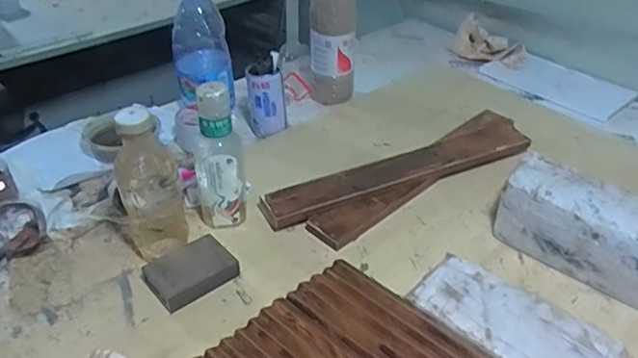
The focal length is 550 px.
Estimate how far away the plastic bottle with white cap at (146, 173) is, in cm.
67.3
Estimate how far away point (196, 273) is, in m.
0.67
